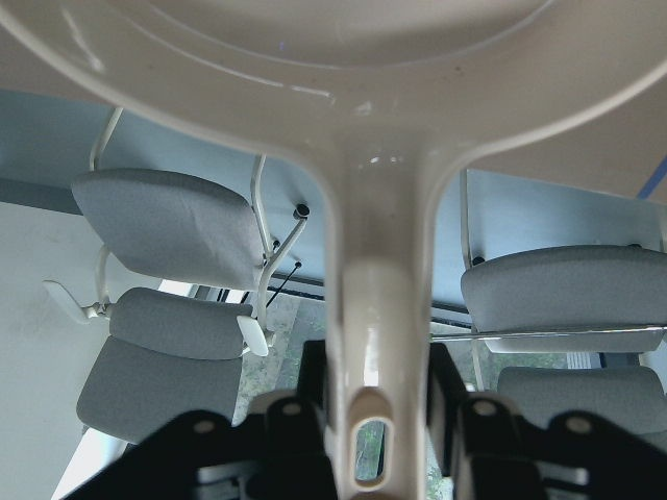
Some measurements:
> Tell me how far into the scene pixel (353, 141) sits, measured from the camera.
14.3 centimeters.
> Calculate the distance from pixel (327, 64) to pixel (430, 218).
6.5 centimeters.
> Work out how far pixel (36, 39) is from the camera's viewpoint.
11.2 centimeters.
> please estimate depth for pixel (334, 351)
13.3 centimeters.
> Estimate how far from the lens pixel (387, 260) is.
13.1 centimeters.
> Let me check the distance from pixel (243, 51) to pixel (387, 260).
8.4 centimeters.
